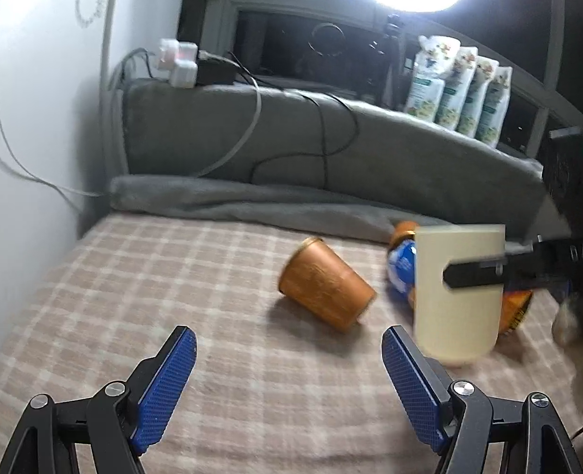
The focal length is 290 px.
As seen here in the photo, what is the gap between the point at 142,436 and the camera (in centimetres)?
5.7

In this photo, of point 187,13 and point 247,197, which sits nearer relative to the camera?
point 247,197

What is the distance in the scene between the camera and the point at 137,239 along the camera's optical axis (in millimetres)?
363

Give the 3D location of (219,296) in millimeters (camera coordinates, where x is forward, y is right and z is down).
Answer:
(302, -77, 63)

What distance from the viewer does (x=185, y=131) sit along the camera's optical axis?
42.0 cm

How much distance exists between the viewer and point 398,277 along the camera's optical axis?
33.0 centimetres

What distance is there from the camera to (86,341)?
21.1cm

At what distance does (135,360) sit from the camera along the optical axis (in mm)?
212

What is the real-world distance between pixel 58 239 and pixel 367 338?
1.476ft

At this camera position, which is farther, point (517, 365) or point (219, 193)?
point (219, 193)

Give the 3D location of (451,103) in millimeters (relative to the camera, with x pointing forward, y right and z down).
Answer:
(545, 366, -310)

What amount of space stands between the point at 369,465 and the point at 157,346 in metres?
0.205

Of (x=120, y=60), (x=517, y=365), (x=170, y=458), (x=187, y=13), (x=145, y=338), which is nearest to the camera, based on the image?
(x=170, y=458)

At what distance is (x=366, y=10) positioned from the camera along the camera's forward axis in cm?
87.6

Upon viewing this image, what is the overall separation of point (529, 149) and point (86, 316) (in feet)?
5.985

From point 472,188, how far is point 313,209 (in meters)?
0.304

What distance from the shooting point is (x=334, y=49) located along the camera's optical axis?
3.338 ft

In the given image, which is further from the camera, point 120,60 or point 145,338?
point 120,60

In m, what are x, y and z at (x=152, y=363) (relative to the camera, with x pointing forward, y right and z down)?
(0.087, -0.049, 0.044)

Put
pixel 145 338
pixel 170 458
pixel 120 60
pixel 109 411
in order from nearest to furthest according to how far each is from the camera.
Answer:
pixel 109 411 → pixel 170 458 → pixel 145 338 → pixel 120 60

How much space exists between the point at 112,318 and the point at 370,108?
17.48 inches

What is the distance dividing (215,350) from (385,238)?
1.039ft

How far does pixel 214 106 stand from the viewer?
401 millimetres
